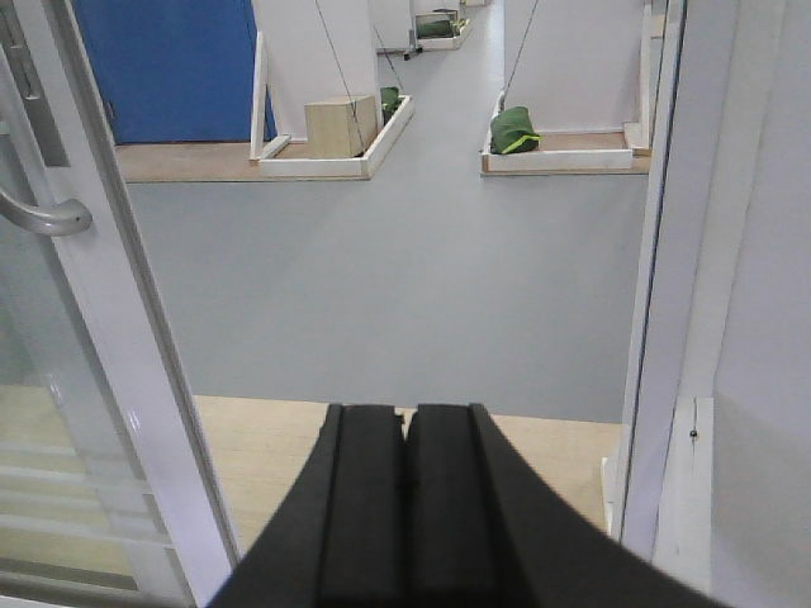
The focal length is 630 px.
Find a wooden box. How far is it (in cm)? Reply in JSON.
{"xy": [333, 138], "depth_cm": 284.4}
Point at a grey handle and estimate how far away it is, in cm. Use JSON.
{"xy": [69, 218], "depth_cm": 58.4}
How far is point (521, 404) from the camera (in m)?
1.427
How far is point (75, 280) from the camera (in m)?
0.650
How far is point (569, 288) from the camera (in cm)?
185.5
